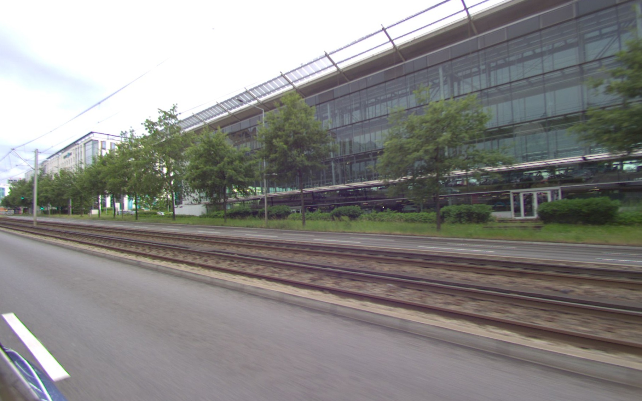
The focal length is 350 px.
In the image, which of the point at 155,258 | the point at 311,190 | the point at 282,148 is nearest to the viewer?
the point at 155,258

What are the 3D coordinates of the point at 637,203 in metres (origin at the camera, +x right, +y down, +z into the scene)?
(20.31, 0.17, 22.88)

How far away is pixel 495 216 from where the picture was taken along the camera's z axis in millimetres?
29394

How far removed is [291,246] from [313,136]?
16539 mm

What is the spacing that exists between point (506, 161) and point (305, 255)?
14.6m

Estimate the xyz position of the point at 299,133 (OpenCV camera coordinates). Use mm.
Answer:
(-1721, -5232, 28423)

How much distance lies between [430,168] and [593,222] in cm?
1083

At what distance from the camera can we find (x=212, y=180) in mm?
38058

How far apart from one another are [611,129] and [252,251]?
17.7m

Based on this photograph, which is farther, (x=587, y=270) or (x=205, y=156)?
(x=205, y=156)

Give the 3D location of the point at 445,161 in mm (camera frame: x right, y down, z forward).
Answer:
(8535, -2620, 24344)

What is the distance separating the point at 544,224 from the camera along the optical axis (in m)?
24.8

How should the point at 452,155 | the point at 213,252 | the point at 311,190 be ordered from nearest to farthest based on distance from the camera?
the point at 213,252
the point at 452,155
the point at 311,190

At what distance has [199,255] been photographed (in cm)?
1207

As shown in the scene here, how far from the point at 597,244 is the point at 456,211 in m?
11.8

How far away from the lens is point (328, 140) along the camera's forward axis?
98.4 feet

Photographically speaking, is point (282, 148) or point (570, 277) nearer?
point (570, 277)

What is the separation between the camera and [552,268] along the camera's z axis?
837 cm

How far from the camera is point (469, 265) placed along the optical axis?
30.9 ft

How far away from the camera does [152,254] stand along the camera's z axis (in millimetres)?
13128

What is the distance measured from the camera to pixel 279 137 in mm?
29419

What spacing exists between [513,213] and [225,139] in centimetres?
2865

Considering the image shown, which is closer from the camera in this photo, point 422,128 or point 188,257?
point 188,257
